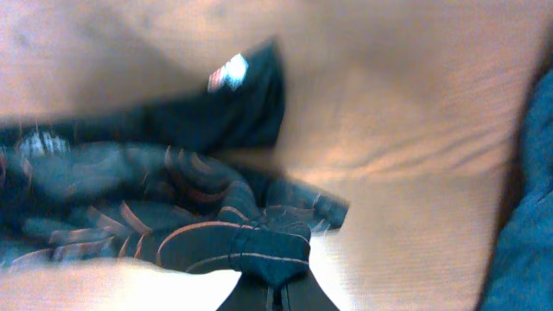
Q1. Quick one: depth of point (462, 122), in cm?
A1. approx. 34.3 cm

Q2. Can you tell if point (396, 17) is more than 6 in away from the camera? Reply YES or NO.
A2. YES

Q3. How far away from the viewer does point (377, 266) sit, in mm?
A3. approx. 343 mm

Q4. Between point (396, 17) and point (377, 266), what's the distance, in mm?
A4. approx. 318 mm

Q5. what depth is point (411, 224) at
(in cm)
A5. approx. 34.2 cm

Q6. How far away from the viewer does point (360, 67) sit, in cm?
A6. approx. 36.3 cm

